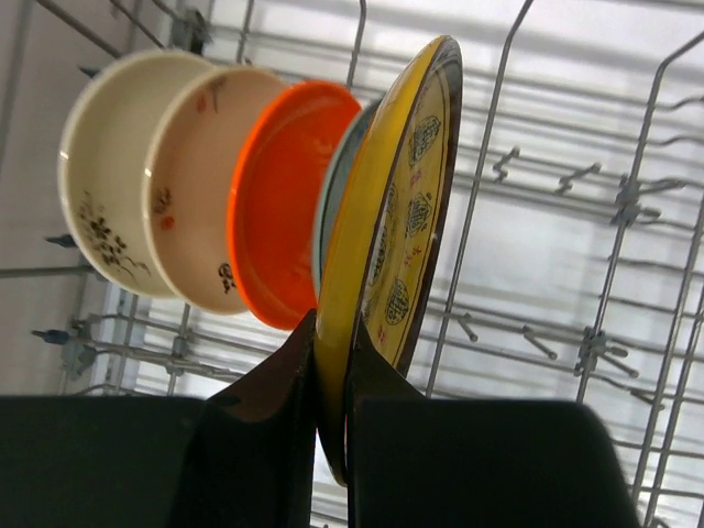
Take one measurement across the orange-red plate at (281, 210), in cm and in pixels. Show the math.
True size ~ 13.0 cm
Edges: (257, 317), (310, 80)
Size in pixels = sqrt((310 - 257)**2 + (317 - 80)**2) = 243 px
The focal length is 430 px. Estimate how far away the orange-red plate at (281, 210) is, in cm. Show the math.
Distance = focal length * true size / size in pixels = 430 * 13.0 / 243 = 23.0 cm
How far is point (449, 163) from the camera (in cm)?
21.5
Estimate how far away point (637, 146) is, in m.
0.324
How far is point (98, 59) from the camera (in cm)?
26.7
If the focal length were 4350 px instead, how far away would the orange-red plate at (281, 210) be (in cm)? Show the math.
Distance = focal length * true size / size in pixels = 4350 * 13.0 / 243 = 232.7 cm
